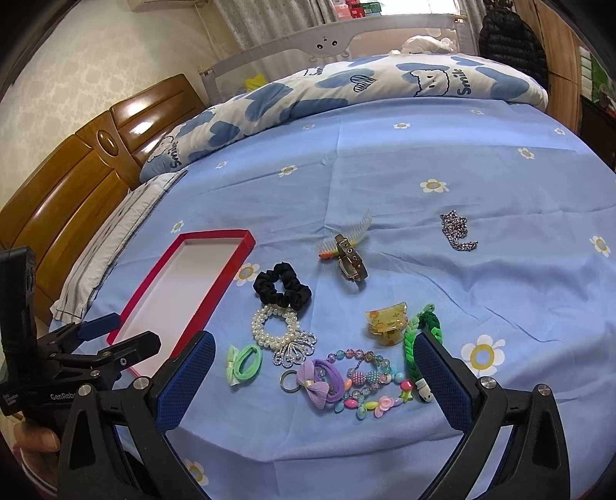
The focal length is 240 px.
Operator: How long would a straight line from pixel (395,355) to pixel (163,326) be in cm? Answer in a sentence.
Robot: My estimate is 34.4 cm.
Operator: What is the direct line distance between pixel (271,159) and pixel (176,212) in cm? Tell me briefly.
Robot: Looks like 32.4 cm.
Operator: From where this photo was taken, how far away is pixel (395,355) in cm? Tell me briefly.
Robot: Roughly 20.4 cm.
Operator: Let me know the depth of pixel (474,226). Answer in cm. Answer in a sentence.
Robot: It's roughly 27.4 cm from the lens.
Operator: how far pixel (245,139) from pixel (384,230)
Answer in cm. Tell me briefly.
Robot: Estimated: 81.7 cm.
